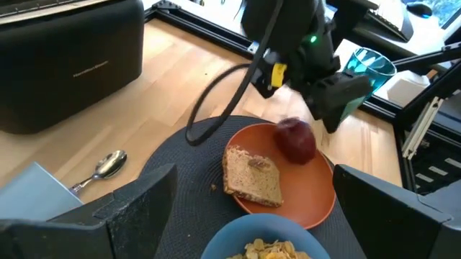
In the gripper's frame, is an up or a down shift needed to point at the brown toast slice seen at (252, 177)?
Move down.
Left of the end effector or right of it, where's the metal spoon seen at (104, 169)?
Left, I think.
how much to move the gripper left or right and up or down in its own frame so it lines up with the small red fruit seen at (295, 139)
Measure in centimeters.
Shift 9.3 cm to the right and 8.9 cm down.
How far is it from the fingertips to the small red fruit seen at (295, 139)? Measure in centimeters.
29.1 cm.
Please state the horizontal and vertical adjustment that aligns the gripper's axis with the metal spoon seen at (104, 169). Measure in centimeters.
The sideways and vertical offset from the gripper's axis to the metal spoon seen at (104, 169) is 19.5 cm to the left and 11.0 cm down.
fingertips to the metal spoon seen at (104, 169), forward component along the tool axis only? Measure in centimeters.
About 19.8 cm, forward only.
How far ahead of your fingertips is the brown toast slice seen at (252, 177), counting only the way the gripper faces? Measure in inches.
Estimated 8.8 in.
